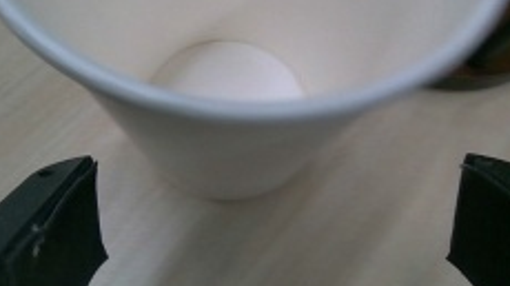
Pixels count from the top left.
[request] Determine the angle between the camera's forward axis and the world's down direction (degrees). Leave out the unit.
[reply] 19
